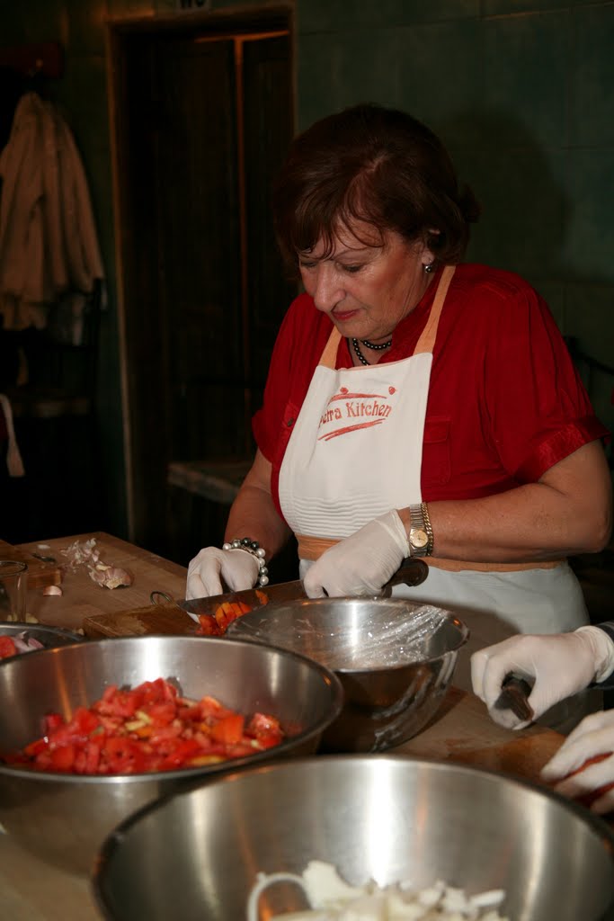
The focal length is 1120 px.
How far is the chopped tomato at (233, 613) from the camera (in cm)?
169.8
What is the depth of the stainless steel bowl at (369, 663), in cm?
149.6
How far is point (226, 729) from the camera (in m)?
1.269
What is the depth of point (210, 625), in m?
1.694
